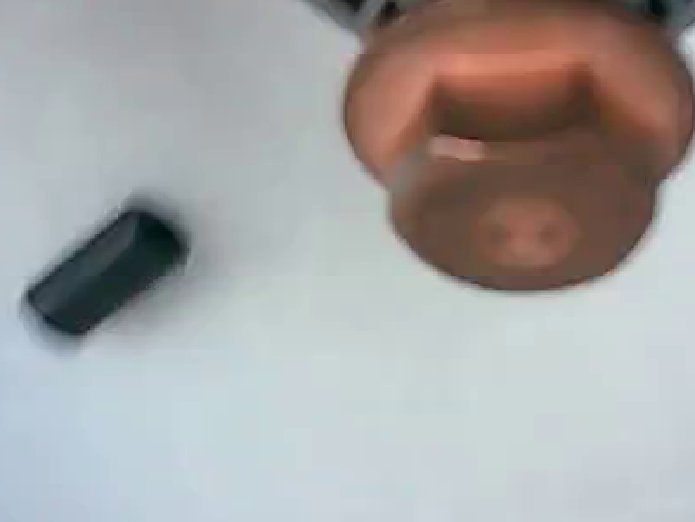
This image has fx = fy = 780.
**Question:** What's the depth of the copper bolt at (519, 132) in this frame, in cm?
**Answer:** 6.7

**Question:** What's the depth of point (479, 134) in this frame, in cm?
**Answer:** 6.8

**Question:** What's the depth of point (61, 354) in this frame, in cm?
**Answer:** 29.9

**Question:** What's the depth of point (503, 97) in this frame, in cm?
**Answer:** 6.9

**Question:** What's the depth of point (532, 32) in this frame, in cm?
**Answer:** 6.8

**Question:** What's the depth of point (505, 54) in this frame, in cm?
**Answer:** 6.8

